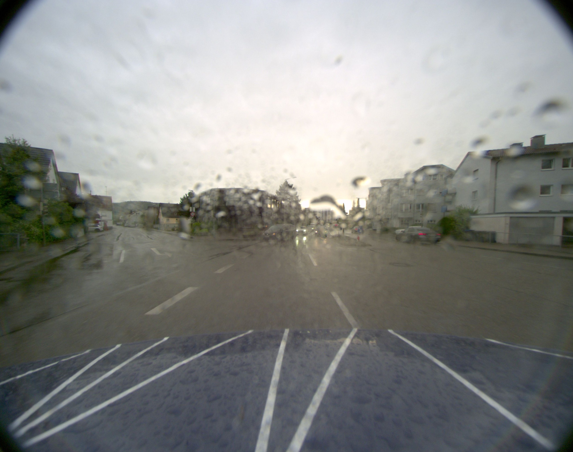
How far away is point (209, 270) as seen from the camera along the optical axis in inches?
291

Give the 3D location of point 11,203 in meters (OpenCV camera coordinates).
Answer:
(-18.69, -1.68, 13.61)

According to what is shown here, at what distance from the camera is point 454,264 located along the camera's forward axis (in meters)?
8.22

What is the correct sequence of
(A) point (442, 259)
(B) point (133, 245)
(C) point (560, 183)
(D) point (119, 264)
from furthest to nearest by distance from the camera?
1. (C) point (560, 183)
2. (B) point (133, 245)
3. (A) point (442, 259)
4. (D) point (119, 264)

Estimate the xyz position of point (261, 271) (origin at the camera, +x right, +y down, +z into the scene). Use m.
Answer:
(-0.96, 1.56, 7.29)

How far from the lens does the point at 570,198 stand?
1997 centimetres

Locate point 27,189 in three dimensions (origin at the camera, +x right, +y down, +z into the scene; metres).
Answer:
(-17.40, -2.62, 13.43)

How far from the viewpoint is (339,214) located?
23.6m

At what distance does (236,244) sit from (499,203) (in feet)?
92.4

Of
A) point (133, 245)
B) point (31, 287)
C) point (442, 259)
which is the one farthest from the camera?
point (133, 245)

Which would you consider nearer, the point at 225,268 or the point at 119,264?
the point at 225,268

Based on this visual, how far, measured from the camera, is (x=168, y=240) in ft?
70.6

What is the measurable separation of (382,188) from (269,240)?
42831mm

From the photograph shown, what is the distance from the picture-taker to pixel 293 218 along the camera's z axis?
183 feet

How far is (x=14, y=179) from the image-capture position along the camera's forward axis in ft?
45.2

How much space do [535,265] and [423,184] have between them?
37.0 meters

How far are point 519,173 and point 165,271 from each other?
1298 inches

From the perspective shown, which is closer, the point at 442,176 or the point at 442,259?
the point at 442,259

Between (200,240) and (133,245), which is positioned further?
(200,240)

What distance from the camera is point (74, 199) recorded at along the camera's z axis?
2792 centimetres

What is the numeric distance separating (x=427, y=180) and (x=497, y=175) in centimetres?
1805

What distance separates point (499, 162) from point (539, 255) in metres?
17.9

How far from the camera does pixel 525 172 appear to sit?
2112 centimetres
